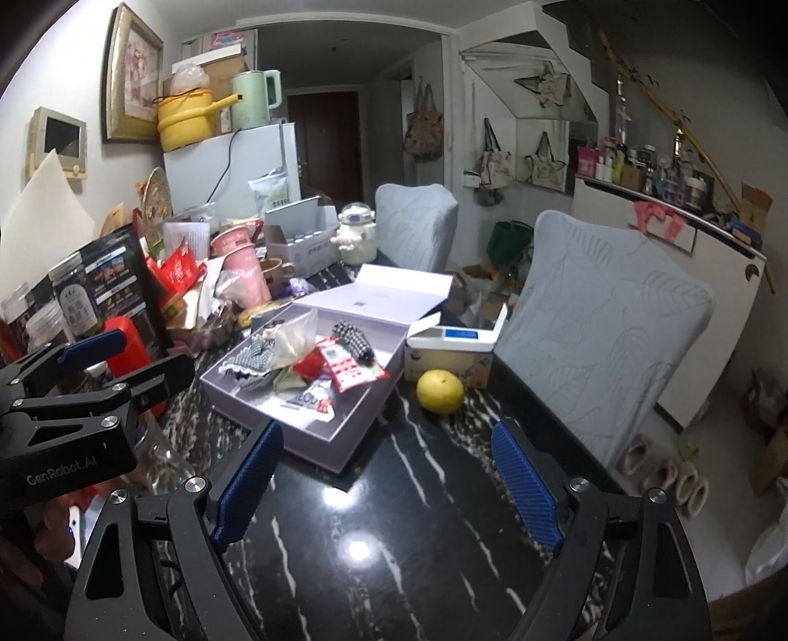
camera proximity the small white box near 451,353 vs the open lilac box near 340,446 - The open lilac box.
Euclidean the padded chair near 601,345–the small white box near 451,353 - 14 in.
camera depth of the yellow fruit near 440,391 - 13 in.
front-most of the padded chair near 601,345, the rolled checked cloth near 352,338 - The rolled checked cloth.
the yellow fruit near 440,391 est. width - 2 in.
